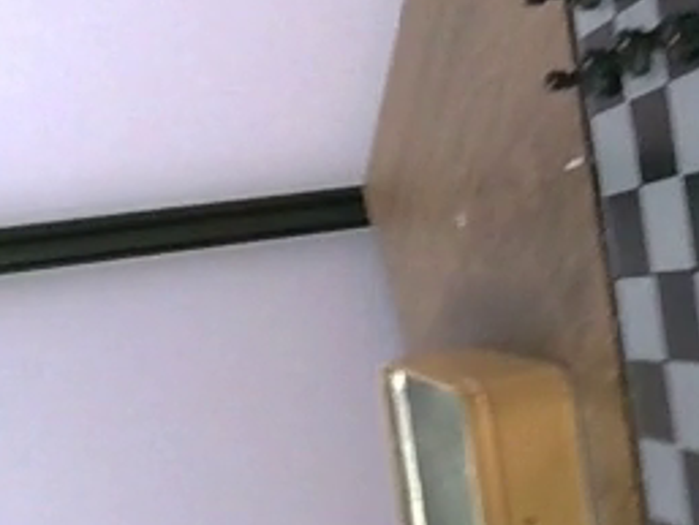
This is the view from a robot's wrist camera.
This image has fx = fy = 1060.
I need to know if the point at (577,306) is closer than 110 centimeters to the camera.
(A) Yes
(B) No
(A) Yes
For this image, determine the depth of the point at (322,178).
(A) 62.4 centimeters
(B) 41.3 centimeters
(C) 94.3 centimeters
(C) 94.3 centimeters
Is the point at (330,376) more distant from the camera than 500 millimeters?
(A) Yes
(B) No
(A) Yes
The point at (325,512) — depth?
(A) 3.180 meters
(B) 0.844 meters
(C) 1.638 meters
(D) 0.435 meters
(B) 0.844 meters
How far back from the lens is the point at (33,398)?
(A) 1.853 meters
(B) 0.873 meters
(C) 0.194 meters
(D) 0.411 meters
(B) 0.873 meters
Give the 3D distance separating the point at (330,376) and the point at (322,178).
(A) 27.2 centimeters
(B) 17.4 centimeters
(B) 17.4 centimeters
